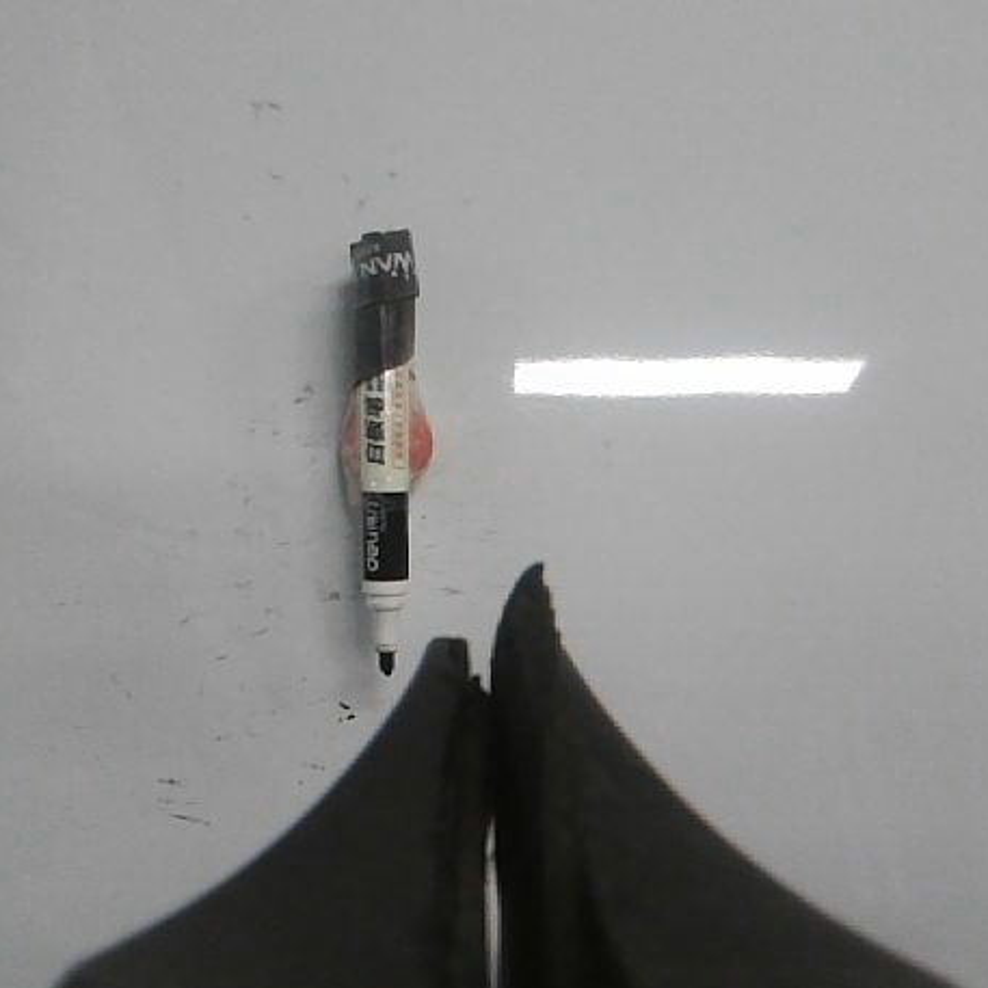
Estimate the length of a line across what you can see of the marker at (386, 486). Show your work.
True size ≈ 13.6 cm
Opposite edges: (386, 232), (386, 673)
Size in pixels = 673 − 232 = 441 px
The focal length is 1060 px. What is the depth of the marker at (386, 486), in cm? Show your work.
Distance = focal length × true size / size in pixels = 1060 × 13.6 / 441 = 32.7 cm
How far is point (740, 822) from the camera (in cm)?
35.8
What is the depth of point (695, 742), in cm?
35.6
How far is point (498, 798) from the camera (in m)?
0.11
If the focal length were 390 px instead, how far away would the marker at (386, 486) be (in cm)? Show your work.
Distance = focal length × true size / size in pixels = 390 × 13.6 / 441 = 12.0 cm
